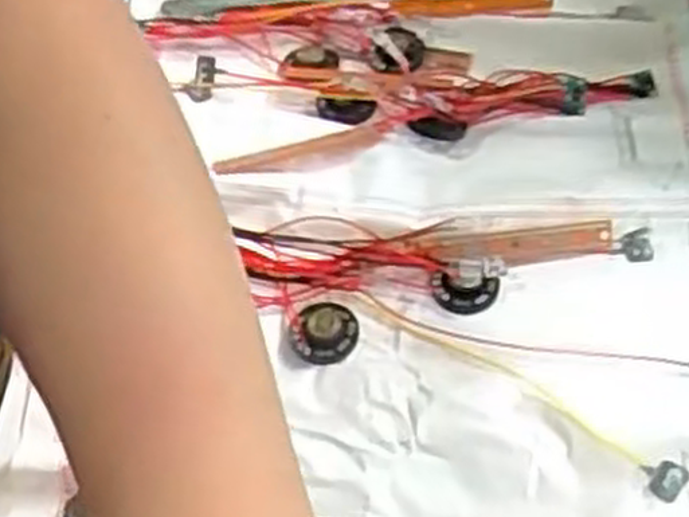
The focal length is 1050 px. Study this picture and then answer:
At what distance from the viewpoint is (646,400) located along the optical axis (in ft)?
1.310

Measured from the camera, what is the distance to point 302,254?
43.5 cm

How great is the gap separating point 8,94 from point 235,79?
0.814 ft

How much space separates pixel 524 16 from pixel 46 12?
30.3 centimetres

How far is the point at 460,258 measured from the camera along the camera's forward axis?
434 mm

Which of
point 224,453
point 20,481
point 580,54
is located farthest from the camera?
point 580,54

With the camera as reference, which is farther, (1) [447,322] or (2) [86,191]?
(1) [447,322]

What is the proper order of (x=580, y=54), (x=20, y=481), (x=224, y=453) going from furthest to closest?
(x=580, y=54) → (x=20, y=481) → (x=224, y=453)

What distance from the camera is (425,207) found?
450 mm

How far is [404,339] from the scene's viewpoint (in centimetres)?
42.5

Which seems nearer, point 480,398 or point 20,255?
point 20,255

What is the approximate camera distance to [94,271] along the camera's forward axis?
0.838 feet

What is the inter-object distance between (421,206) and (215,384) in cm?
21.5

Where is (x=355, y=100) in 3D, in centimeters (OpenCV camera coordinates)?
(0.5, -7.2, 48.7)

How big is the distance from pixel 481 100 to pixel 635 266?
10.7cm

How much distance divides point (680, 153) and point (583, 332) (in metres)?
0.102

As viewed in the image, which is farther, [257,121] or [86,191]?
[257,121]

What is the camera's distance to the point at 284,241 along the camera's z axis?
17.17 inches

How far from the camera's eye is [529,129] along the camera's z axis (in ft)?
1.585

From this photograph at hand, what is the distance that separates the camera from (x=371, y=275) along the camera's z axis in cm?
43.4

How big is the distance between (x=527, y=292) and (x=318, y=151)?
111 millimetres

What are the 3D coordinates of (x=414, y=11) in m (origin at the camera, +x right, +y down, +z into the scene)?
(0.034, -0.120, 0.525)

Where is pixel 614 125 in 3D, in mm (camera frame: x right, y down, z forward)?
(121, -59, 481)
